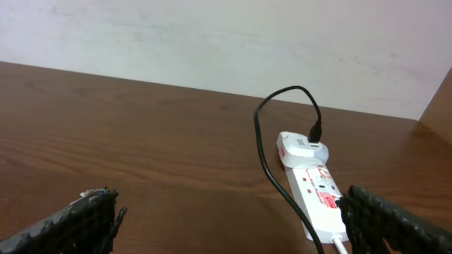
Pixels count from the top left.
> Is it a move to the right to line the TCP up with the white adapter at (x=300, y=149)? Return a boolean.
true
> Going 10 inches along the direction the fingers point: short of the socket at (x=318, y=194) still? Return a boolean.
false
> What direction, left or right, puts the gripper in line with the socket at (x=318, y=194)?
Should be right.
> tcp to the white adapter at (x=300, y=149) along the approach axis, how far
Round it.
9 inches.
